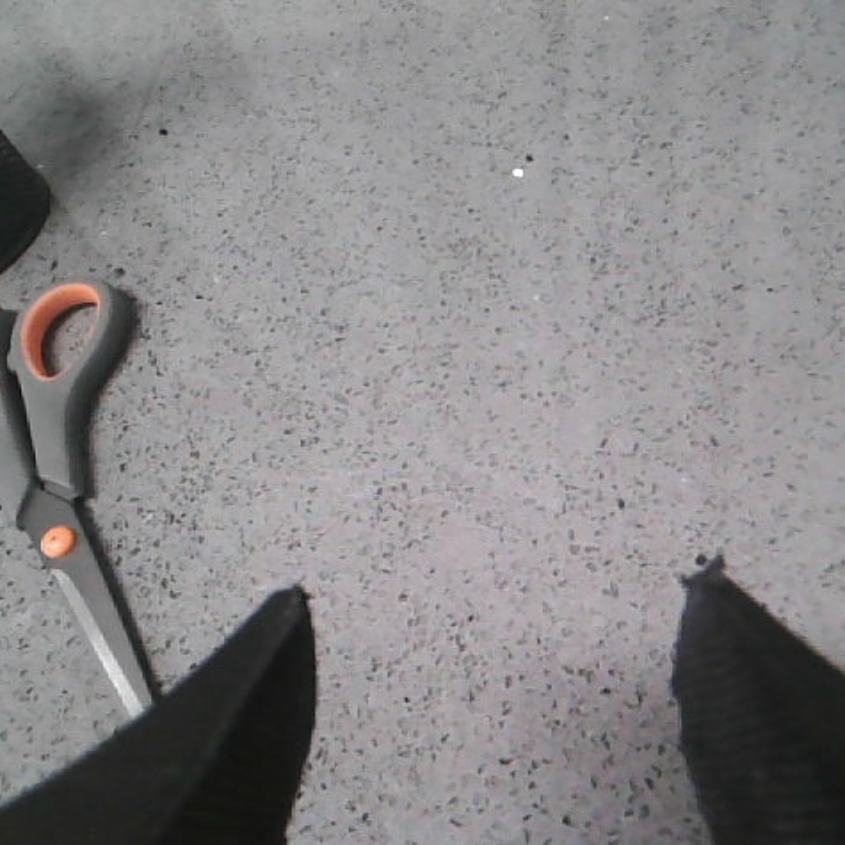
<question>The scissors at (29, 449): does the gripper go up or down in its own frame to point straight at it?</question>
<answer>Down</answer>
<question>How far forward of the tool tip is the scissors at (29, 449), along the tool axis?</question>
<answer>17.1 centimeters</answer>
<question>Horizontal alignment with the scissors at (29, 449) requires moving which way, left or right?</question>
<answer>Left</answer>
